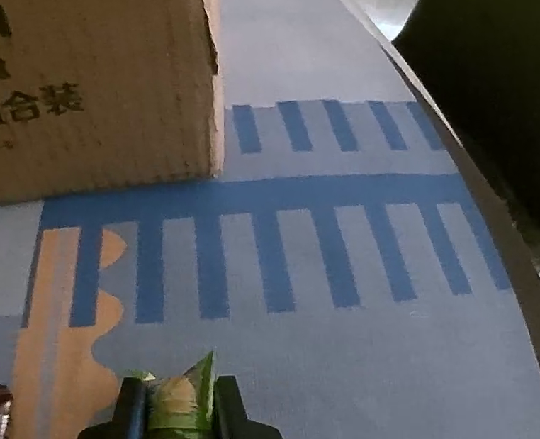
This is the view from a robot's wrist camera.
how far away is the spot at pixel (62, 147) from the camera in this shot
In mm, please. 149 millimetres
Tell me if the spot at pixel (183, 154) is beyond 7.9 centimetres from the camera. yes
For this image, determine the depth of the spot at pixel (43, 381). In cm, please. 12.3 centimetres
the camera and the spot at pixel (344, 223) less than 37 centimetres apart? yes
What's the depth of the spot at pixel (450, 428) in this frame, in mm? 126 millimetres
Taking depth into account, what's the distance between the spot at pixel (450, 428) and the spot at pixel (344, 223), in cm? 8.8 centimetres
